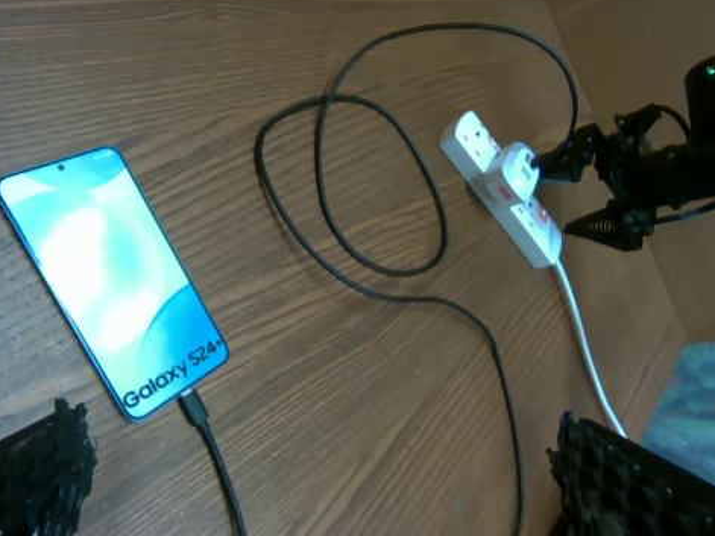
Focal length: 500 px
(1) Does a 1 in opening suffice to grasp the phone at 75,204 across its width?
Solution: Nope
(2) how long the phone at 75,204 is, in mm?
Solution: 156 mm
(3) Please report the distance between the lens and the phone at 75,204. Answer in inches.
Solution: 11.4 in
